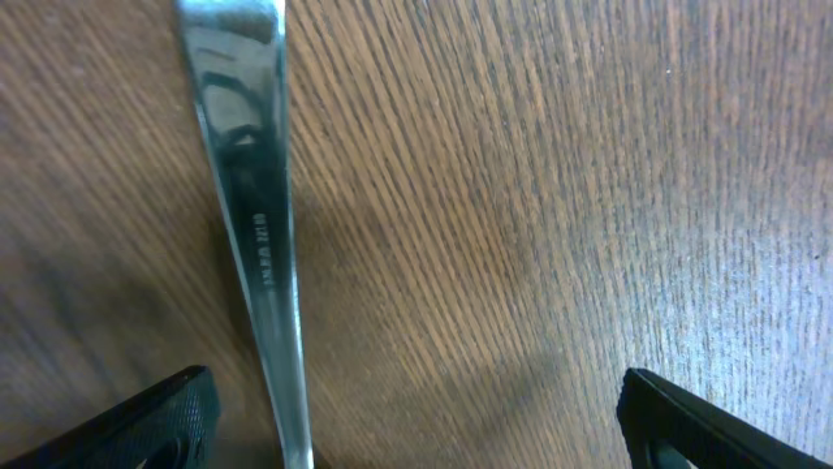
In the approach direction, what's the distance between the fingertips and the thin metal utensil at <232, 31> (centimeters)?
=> 1.4
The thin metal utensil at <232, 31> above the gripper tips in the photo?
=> yes
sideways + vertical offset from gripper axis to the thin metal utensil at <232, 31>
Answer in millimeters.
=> left by 34 / up by 73
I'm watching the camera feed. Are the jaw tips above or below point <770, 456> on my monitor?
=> above
